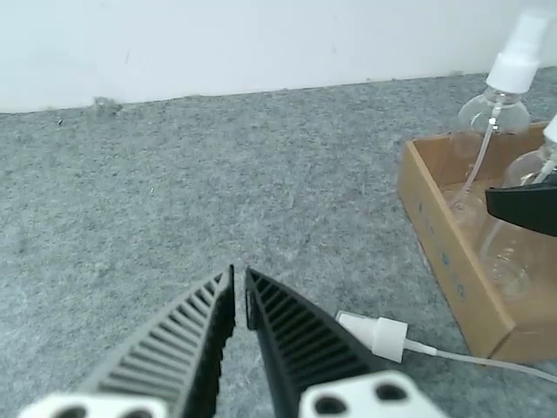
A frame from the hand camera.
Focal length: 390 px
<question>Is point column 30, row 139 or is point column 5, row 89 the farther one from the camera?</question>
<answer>Probably point column 5, row 89.</answer>
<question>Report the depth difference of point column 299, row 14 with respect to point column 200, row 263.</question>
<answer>It's 4.9 inches farther away.</answer>
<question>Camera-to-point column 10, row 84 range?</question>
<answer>About 17.1 inches from the camera.</answer>
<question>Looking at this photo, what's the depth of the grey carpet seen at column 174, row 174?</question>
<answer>It's roughly 13.0 inches from the lens.</answer>
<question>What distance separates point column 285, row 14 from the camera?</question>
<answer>Close to 15.7 inches.</answer>
